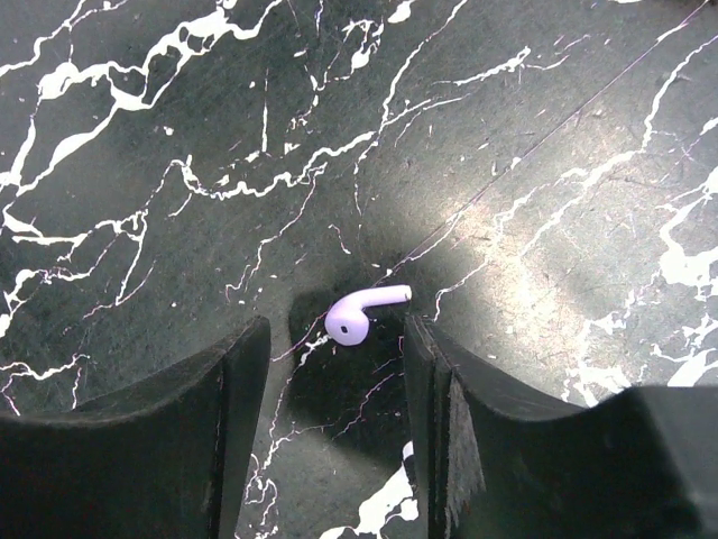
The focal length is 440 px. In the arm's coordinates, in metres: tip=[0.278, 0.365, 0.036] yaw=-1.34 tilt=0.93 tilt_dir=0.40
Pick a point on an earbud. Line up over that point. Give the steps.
Earbud: pixel (344, 322)
Spot straight below the gripper: (343, 320)
Gap right in the picture ≈ 0.001 m
Gap up in the picture ≈ -0.001 m
Picture right, in the arm's axes = (cos(yaw), sin(yaw)) = (cos(-1.34), sin(-1.34)) = (0.229, -0.973)
Picture up, in the arm's axes = (-sin(yaw), cos(yaw)) = (0.973, 0.229)
Move = gap right × picture right + gap up × picture up = 0.001 × (0.229, -0.973) + (-0.001) × (0.973, 0.229) = (-0.001, -0.001) m
Target = tip + move = (0.278, 0.365) + (-0.001, -0.001) = (0.277, 0.364) m
Distance to move = √((-0.001)² + (-0.001)²) = 0.001 m
Lined up to begin with (within 0.02 m)? 0.001 < 0.02, so yes
